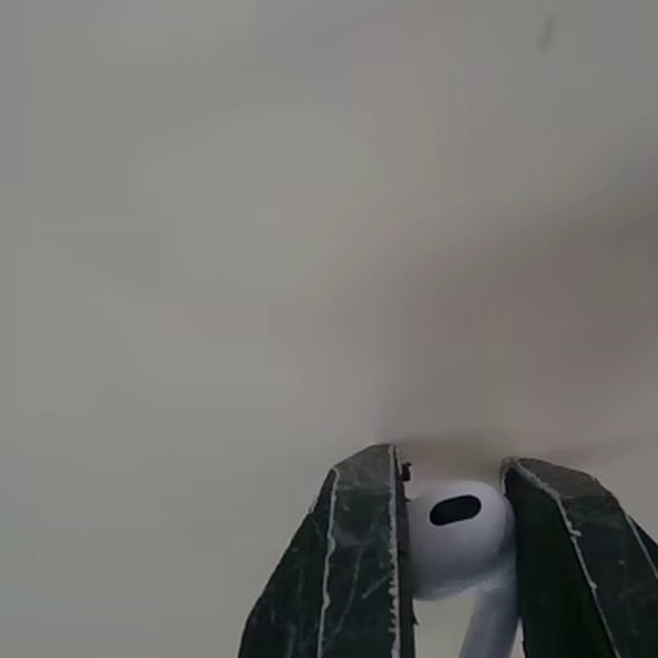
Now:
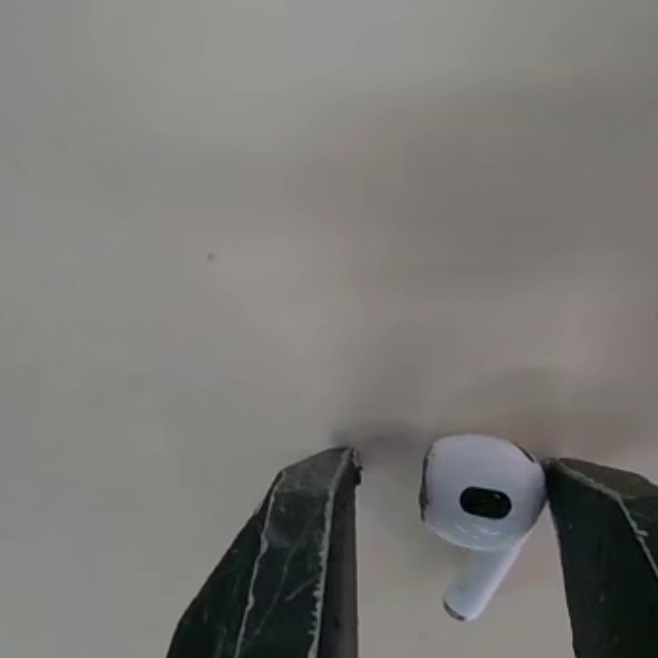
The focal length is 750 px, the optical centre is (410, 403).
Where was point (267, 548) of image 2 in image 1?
on the gripper
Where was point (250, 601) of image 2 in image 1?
on the gripper
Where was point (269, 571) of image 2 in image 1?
on the gripper
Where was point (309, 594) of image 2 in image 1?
on the gripper
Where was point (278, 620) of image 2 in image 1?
on the gripper
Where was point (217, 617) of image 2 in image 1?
on the gripper
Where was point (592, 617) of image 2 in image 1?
on the gripper
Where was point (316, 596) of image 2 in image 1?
on the gripper
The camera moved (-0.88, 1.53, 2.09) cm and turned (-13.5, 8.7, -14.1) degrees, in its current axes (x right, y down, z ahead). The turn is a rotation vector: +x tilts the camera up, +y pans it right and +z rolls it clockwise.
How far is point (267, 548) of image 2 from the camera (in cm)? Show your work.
In image 1: it moves with the camera, so can't triangulate
Depth ≈ 7.3 cm
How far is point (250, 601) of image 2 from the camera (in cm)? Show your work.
In image 1: it moves with the camera, so can't triangulate
Depth ≈ 6.7 cm
